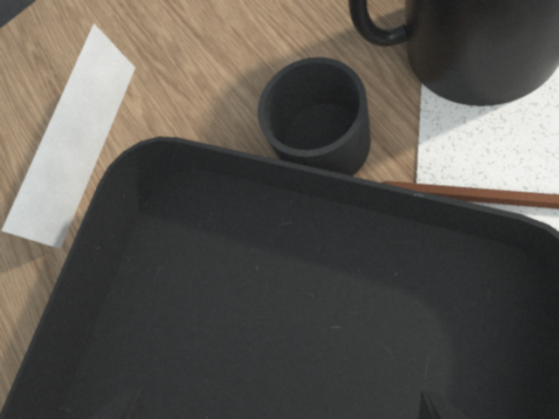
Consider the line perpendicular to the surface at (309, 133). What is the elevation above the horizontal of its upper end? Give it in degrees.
90
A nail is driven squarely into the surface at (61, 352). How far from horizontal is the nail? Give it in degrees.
0
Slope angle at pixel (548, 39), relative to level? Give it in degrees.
88
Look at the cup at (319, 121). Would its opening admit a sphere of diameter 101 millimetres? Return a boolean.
False
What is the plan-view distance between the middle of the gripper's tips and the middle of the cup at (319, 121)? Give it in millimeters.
143
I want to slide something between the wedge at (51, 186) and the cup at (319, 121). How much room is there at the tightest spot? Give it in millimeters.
129
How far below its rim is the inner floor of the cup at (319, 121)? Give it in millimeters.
43
